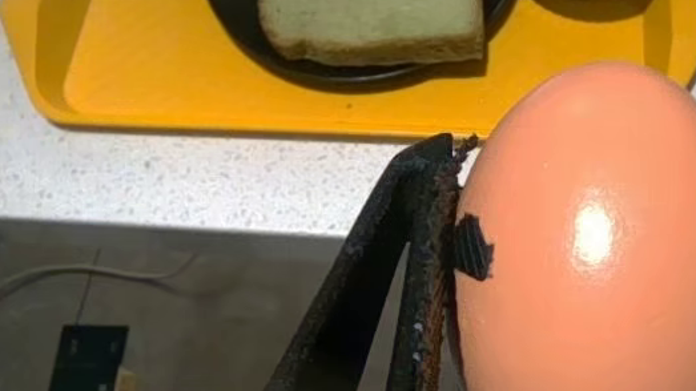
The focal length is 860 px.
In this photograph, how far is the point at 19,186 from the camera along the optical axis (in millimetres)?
544

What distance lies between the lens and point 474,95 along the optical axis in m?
0.526

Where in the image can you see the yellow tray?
[67,40]

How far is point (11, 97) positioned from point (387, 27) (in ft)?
0.773

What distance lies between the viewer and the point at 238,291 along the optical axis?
142.0 cm

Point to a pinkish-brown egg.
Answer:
[599, 295]

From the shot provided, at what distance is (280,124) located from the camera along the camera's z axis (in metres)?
0.525

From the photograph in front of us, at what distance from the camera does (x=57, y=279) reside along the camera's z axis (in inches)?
58.26

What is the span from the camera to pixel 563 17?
1.780ft

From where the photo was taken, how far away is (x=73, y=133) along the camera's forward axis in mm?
556

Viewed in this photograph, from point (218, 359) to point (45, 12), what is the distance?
0.878 meters

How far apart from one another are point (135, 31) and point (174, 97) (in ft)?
0.194

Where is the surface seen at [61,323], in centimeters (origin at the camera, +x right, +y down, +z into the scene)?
(-43.0, 19.9, 144.2)

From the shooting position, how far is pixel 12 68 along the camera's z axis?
587 millimetres

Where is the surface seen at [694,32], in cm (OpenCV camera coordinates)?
(20.7, -9.9, 49.1)
